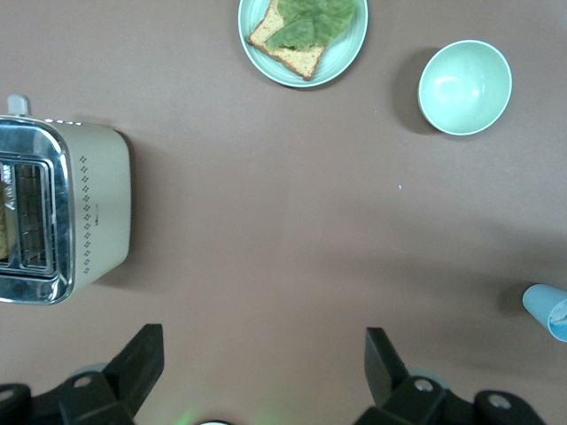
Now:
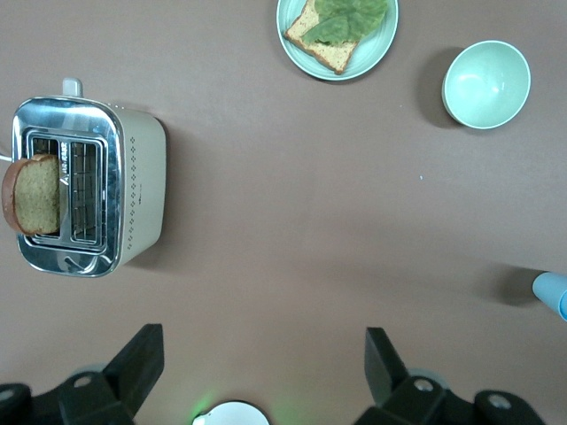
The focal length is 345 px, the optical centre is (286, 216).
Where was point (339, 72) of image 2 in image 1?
[308, 78]
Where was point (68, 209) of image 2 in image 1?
[16, 234]
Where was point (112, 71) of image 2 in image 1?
[72, 83]
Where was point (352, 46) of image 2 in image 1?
[320, 50]
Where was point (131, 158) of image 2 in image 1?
[82, 178]
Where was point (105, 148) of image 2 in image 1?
[51, 170]
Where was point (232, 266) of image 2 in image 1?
[205, 283]
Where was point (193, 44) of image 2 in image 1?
[154, 53]
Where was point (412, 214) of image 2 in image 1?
[391, 226]
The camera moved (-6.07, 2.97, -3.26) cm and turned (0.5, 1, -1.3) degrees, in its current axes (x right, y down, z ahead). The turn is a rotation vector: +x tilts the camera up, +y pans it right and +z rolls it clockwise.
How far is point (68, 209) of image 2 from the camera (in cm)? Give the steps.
Match in image 1: (16, 234)
Lens distortion: small
Corrected for the turn = (16, 234) rotated by (-0.5, -1, 1.3) degrees = (6, 231)
Parallax in x = 6 - 68 = -62 px
Pixels from centre = 6 - 286 = -280 px
Depth = (focal length × move right - pixels from centre × move ahead) / parallax = (345 × (-6.07) - (-280) × (-3.26)) / (-62) = (-2094.15 - 912.8) / (-62) = -3006.95 / (-62) = 48.5 cm
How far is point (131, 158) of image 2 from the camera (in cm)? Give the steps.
Match in image 1: (82, 178)
Lens distortion: small
Corrected for the turn = (82, 178) rotated by (-0.5, -1, 1.3) degrees = (75, 176)
Parallax in x = 75 - 131 = -56 px
Pixels from centre = 75 - 286 = -211 px
Depth = (focal length × move right - pixels from centre × move ahead) / parallax = (345 × (-6.07) - (-211) × (-3.26)) / (-56) = (-2094.15 - 687.86) / (-56) = -2782.01 / (-56) = 49.7 cm
